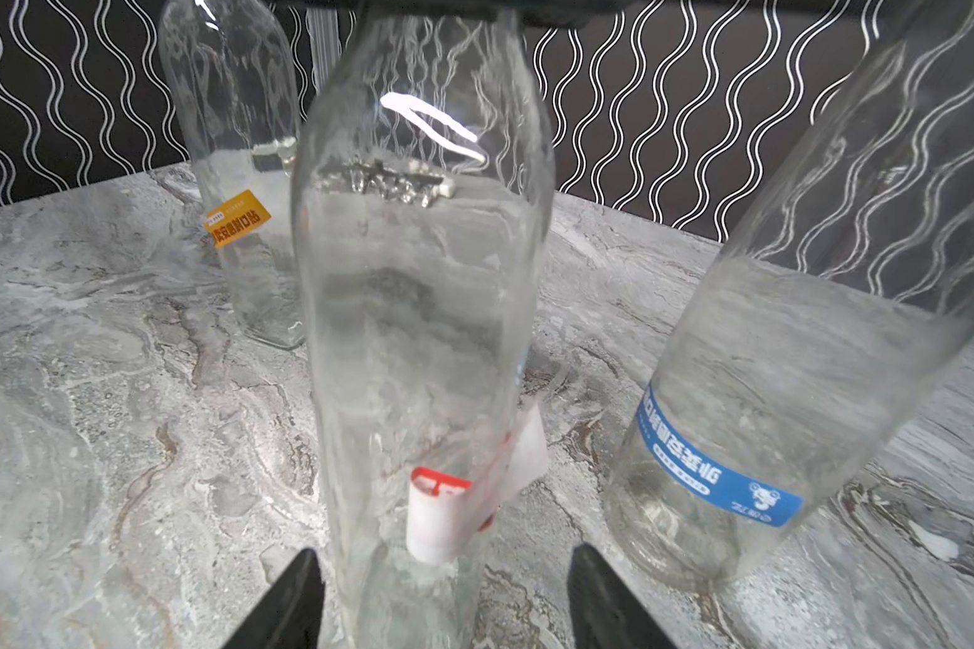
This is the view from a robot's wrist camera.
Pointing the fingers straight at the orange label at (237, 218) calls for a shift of 132 mm to the left and 31 mm up.
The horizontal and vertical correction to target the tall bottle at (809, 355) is 113 mm to the right and 23 mm up.
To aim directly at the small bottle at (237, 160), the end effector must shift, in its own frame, up.
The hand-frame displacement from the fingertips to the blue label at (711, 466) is 101 mm to the right, 28 mm down and 62 mm forward.
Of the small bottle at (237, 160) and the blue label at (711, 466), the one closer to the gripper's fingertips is the blue label.
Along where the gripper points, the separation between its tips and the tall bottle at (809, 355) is 54 mm.
